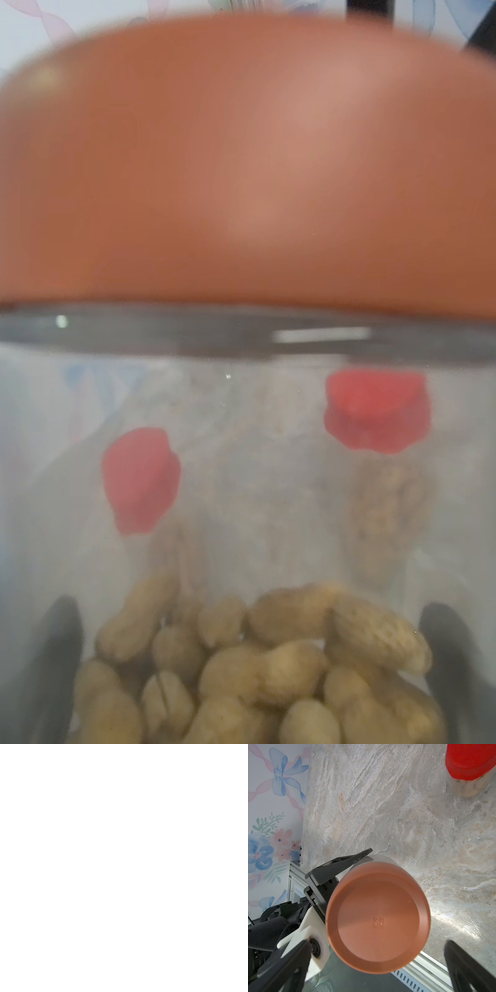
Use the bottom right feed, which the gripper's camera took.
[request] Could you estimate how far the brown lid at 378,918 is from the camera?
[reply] 0.100 metres
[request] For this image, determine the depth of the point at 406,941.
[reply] 0.102 metres
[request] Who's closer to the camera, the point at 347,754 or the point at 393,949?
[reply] The point at 393,949
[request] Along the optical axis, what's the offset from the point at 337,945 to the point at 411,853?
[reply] 0.262 metres
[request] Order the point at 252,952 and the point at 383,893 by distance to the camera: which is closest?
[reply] The point at 383,893
